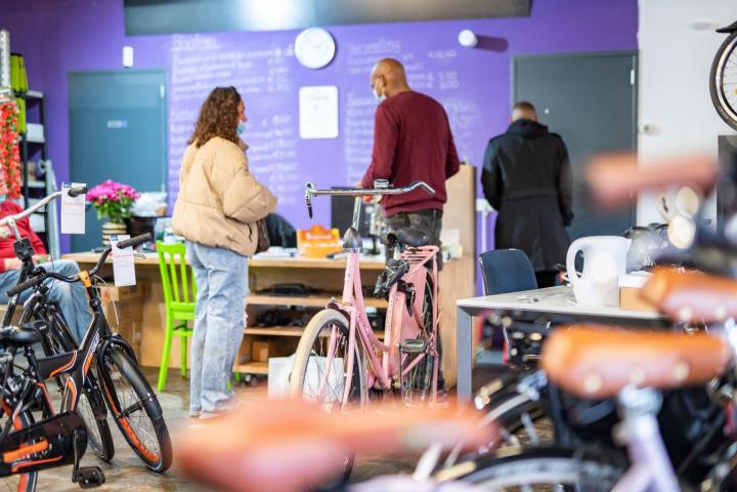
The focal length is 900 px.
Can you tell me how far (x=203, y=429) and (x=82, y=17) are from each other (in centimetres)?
773

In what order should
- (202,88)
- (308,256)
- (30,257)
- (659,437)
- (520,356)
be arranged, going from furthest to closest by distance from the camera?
(202,88) → (308,256) → (30,257) → (520,356) → (659,437)

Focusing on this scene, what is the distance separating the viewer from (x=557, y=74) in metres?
6.75

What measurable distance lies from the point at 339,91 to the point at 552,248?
2.91m

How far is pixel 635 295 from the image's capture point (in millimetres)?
2650

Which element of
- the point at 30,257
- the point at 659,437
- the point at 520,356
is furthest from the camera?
the point at 30,257

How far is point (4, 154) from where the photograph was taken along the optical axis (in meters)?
5.07

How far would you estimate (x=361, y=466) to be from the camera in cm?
341

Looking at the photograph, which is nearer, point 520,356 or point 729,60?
point 520,356

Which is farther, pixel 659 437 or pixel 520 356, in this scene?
pixel 520 356

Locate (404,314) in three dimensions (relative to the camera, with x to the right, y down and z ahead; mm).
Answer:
(153, 286, 3760)

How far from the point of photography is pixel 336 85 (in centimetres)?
732

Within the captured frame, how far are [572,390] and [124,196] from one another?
4647mm

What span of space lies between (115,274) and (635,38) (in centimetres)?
463

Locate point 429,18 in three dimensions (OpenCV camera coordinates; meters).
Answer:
(0.48, -1.79, 7.06)

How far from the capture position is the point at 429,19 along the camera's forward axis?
7.06m

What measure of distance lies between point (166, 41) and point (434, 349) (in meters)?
4.75

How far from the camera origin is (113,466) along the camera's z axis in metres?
3.48

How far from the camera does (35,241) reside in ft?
15.8

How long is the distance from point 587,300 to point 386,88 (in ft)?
6.33

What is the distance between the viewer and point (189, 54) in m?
7.68

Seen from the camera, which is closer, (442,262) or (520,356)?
(520,356)

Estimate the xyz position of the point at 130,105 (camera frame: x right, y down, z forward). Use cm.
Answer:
(-208, -123, 782)
